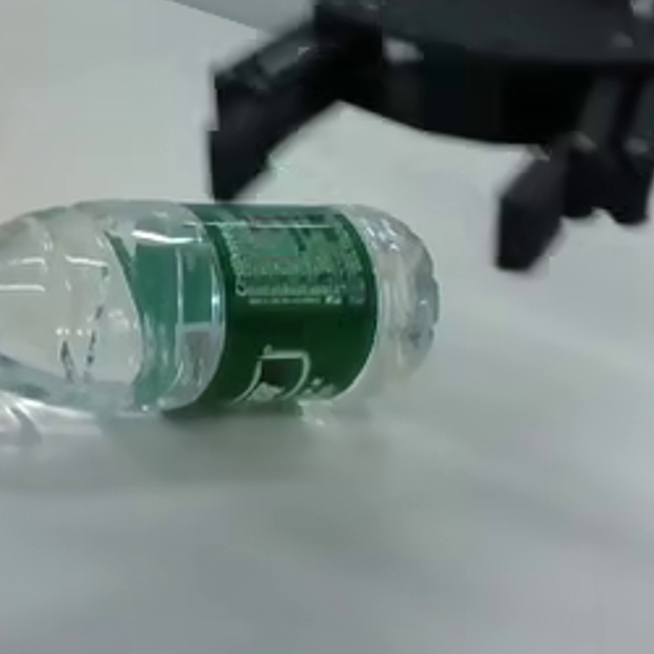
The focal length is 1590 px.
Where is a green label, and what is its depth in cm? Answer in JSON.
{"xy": [302, 304], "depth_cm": 44.3}
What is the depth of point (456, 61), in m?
0.36
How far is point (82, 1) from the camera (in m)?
0.78
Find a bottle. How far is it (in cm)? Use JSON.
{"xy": [111, 309], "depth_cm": 42.1}
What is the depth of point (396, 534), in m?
0.44
